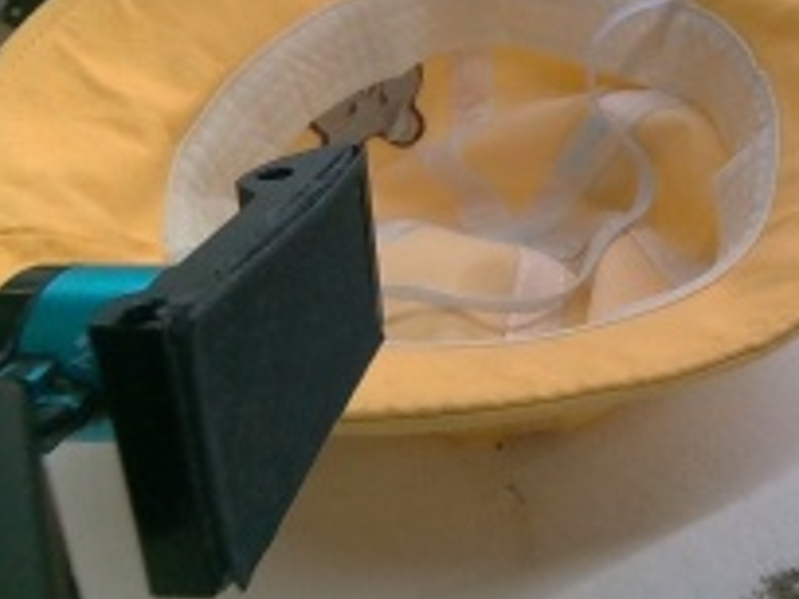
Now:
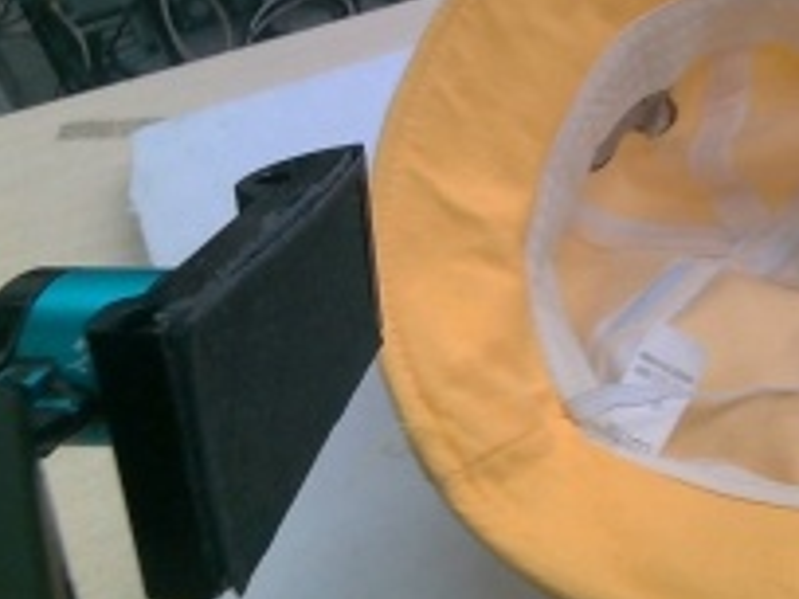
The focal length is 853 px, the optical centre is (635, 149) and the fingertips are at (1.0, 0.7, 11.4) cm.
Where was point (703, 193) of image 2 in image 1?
[449, 200]
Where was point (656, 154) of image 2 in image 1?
[403, 162]
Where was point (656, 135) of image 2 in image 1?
[403, 143]
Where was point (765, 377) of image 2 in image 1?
[434, 295]
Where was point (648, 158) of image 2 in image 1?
[396, 165]
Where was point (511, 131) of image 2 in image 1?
[187, 46]
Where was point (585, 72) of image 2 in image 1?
[287, 24]
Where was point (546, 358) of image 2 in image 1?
[165, 225]
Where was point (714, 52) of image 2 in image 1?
[451, 54]
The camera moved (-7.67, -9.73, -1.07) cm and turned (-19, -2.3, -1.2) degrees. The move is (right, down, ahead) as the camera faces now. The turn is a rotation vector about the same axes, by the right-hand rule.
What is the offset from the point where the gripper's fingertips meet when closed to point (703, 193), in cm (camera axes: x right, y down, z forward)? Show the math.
Same point in image 1: (449, 200)
Lens distortion: small
Corrected for the turn = (449, 200) rotated by (19, 2.3, 1.2) degrees = (481, -92)
Disparity in y = -92 - 193 = -285 px
Pixels from centre = -92 - 149 = -241 px
Depth = (focal length · move down - pixels from centre · move ahead) / disparity = (853 · (-9.73) - (-241) · (-1.07)) / (-285) = (-8299.69 - 257.87) / (-285) = -8557.56 / (-285) = 30.0 cm
Right of the camera = (x - centre x) · depth / focal length = (703 - 635) · 30.0 / 853 = 2.4 cm
Down from the camera = (y - centre y) · depth / focal length = (193 - 149) · 30.0 / 853 = 1.5 cm
From the fingertips = (right, down, depth) - fingertips = (2.4, 1.5, 30.0) - (1.0, 0.7, 11.4) = (1.4, 0.8, 18.6) cm
Would the fingertips close on that exact spot? no
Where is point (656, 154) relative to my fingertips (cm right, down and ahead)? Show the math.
Same point in image 1: (403, 162)
Lens distortion: small
Corrected for the turn = (403, 162) rotated by (19, 2.3, 1.2) degrees = (431, -134)
Disparity in y = -134 - 154 = -288 px
Pixels from centre = -134 - 149 = -283 px
Depth = (focal length · move down - pixels from centre · move ahead) / disparity = (853 · (-9.73) - (-283) · (-1.07)) / (-288) = (-8299.69 - 302.81) / (-288) = -8602.5 / (-288) = 29.9 cm
Right of the camera = (x - centre x) · depth / focal length = (656 - 635) · 29.9 / 853 = 0.7 cm
Down from the camera = (y - centre y) · depth / focal length = (154 - 149) · 29.9 / 853 = 0.2 cm
From the fingertips = (right, down, depth) - fingertips = (0.7, 0.2, 29.9) - (1.0, 0.7, 11.4) = (-0.3, -0.5, 18.5) cm
Would the fingertips close on that exact spot? no
